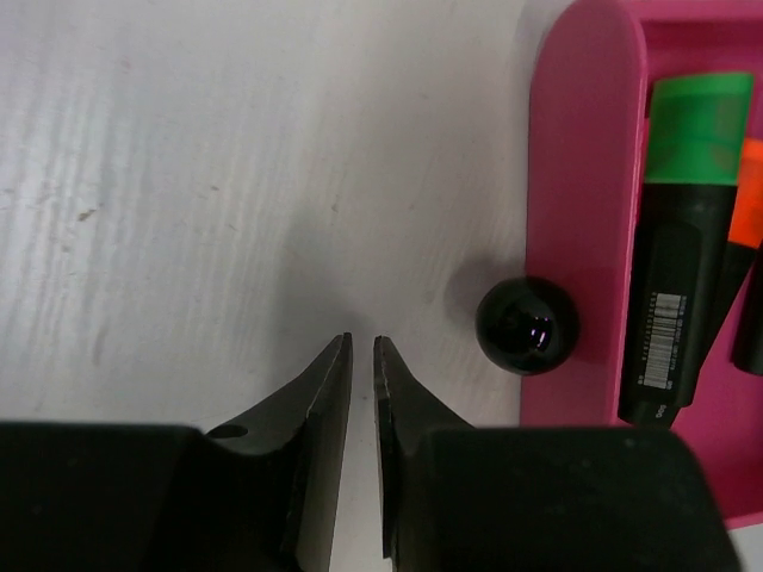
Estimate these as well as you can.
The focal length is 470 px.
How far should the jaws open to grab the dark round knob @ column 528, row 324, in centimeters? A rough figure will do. Roughly 3 cm.
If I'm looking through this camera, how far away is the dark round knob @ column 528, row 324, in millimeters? It's about 133 mm away.
